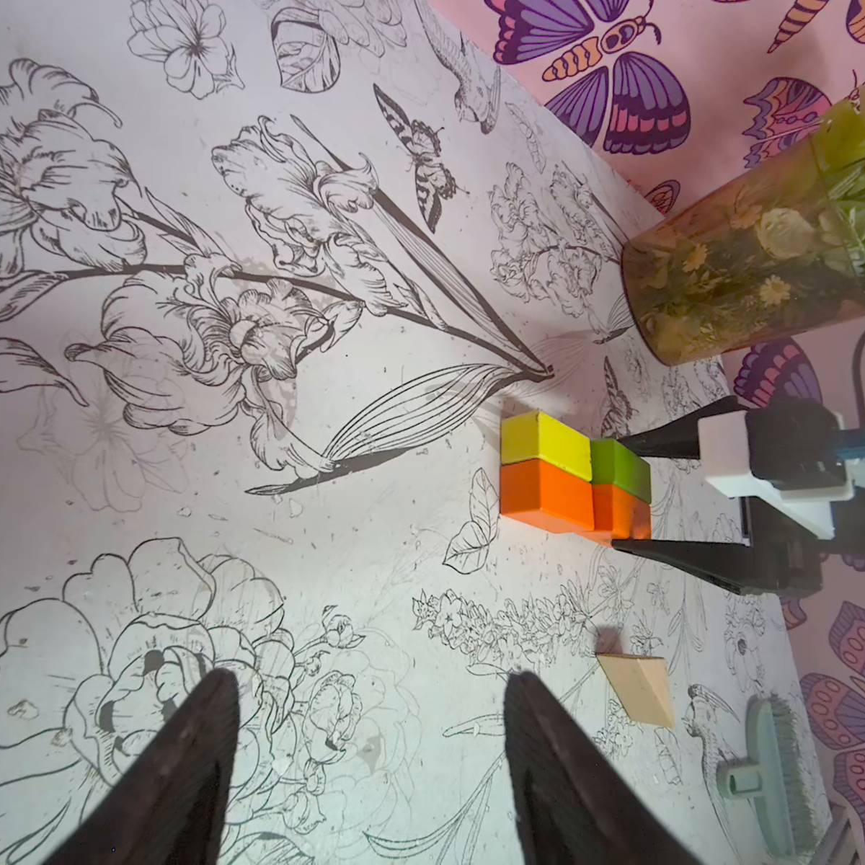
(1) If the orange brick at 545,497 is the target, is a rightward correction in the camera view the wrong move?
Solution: No.
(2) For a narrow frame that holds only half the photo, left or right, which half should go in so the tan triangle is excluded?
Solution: Left.
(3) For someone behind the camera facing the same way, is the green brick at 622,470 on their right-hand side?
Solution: Yes.
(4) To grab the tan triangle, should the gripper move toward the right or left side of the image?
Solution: Right.
